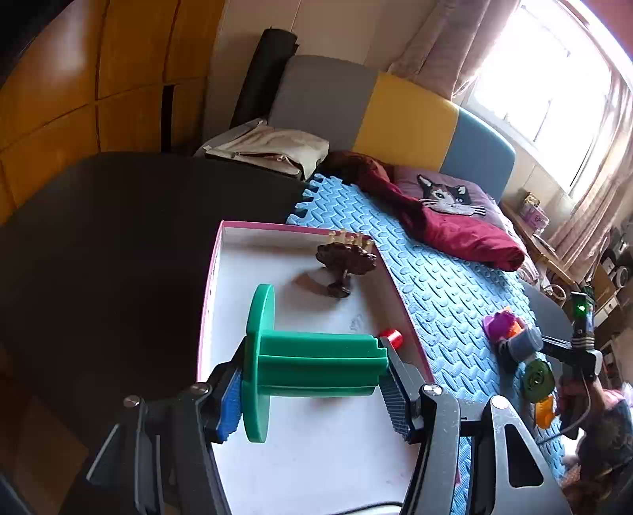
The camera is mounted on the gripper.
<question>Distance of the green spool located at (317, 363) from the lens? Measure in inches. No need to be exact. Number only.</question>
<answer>4</answer>
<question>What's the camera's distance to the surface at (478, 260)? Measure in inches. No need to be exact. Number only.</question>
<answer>16</answer>
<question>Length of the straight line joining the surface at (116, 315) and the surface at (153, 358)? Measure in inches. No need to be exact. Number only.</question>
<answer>3</answer>
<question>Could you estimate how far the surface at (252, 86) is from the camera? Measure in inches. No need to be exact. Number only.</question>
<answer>32</answer>
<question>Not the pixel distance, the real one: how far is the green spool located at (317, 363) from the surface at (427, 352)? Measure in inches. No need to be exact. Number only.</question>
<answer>8</answer>
